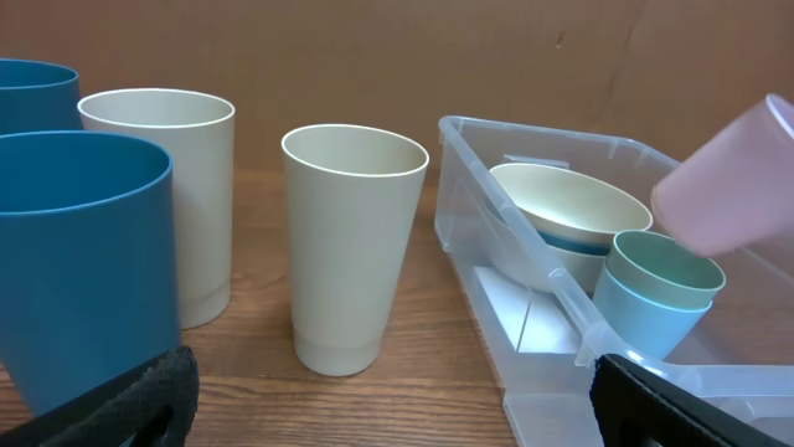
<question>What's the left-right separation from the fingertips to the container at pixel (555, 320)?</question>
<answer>That's 92 mm to the right.</answer>
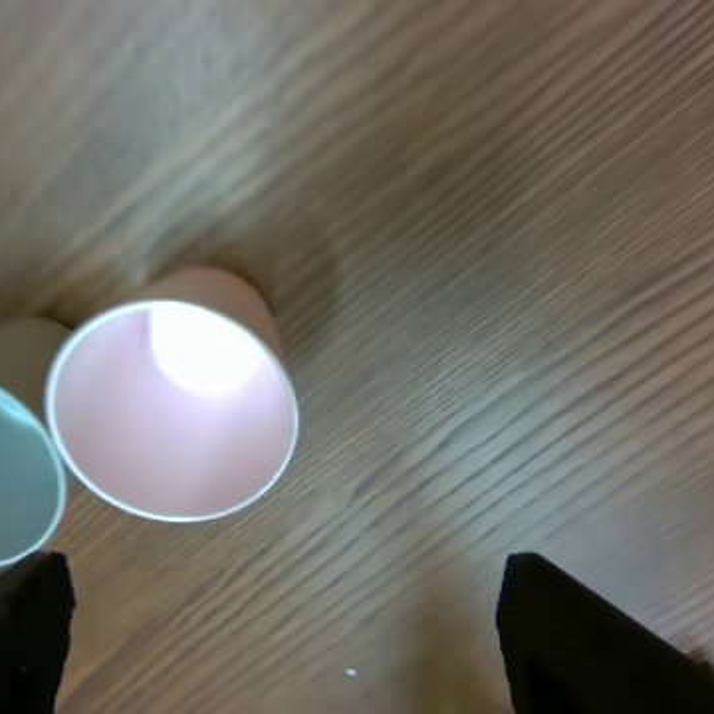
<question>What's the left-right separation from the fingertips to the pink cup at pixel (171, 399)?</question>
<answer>That's 44 mm to the left.</answer>
